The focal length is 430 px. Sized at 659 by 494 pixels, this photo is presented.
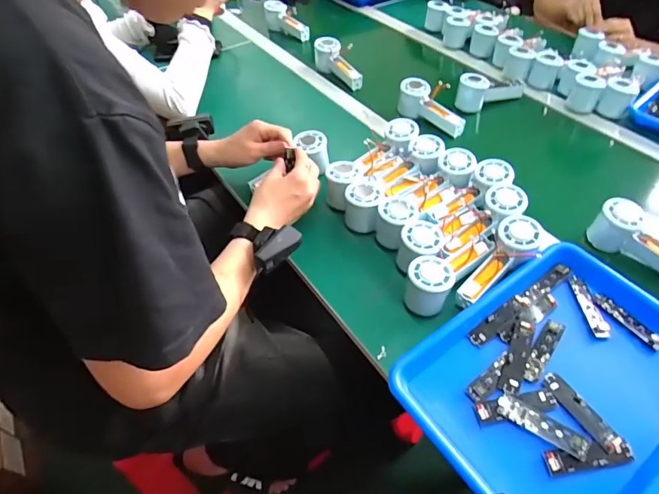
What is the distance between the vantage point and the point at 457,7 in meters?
1.09

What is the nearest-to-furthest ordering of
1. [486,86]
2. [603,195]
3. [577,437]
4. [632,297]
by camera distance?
[577,437] → [632,297] → [486,86] → [603,195]

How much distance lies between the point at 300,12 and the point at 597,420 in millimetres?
1404

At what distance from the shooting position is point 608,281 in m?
0.54

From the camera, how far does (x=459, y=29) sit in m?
1.03

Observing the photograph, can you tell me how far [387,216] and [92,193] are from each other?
0.39m

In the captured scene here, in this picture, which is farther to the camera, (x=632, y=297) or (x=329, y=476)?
(x=329, y=476)

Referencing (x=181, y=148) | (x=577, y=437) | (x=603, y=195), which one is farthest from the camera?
(x=603, y=195)

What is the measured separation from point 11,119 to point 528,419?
515 mm

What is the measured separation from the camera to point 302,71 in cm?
100.0

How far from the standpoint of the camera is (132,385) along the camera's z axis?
43.7 cm

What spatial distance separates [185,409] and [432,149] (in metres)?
0.54

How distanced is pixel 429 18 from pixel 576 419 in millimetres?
1058

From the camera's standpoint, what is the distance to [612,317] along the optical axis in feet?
1.71

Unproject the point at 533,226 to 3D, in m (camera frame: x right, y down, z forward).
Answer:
(0.280, -0.028, 0.565)

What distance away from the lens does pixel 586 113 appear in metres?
0.85

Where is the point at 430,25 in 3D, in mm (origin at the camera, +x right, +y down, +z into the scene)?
(275, -600, 1138)

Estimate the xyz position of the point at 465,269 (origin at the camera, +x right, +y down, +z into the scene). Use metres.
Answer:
(0.182, 0.030, 0.557)

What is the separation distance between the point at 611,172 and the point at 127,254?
3.256 feet

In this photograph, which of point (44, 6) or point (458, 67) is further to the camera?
point (458, 67)

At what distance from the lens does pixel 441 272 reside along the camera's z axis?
53.2 cm

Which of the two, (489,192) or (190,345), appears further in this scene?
(489,192)

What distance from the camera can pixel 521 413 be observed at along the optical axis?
0.45 m
